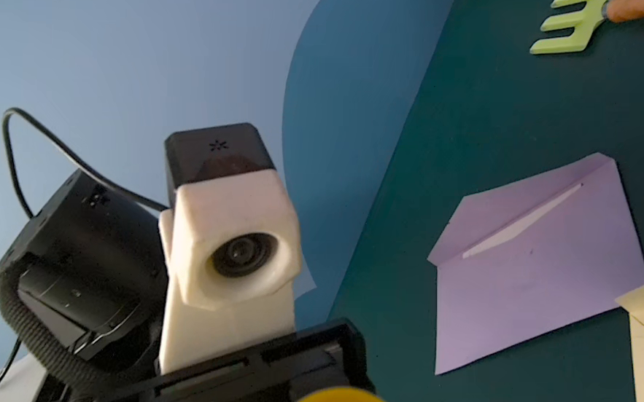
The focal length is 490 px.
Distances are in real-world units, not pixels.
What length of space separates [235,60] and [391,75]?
247 mm

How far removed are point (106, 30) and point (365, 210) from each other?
1.454ft

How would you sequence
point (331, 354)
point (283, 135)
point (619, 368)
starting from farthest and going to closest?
point (283, 135) > point (619, 368) > point (331, 354)

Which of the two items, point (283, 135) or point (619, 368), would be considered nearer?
point (619, 368)

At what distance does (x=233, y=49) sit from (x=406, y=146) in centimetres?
28.8

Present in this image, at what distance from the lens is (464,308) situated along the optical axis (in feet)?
1.582

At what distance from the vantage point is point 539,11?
1.830ft

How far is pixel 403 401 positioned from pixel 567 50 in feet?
1.219

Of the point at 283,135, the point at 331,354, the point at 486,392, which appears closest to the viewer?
the point at 331,354

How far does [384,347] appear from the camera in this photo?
23.14 inches

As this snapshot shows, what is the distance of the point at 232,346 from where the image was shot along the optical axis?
0.176m

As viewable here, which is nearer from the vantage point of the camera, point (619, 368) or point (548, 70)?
point (619, 368)

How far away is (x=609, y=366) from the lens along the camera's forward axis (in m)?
0.336

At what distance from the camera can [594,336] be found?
352 millimetres

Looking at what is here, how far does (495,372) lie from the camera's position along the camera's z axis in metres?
0.420

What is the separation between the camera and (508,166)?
1.648 feet

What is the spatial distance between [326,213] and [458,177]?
0.793 ft

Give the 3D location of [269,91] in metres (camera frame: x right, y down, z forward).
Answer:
(-0.078, -0.156, 0.721)

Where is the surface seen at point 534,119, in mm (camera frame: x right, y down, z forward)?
(218, -80, 495)

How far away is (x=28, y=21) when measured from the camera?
62.4cm

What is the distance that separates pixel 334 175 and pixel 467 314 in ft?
1.105

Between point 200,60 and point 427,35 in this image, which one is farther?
point 427,35

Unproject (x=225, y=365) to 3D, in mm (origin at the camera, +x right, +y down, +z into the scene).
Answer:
(-33, 51, 172)
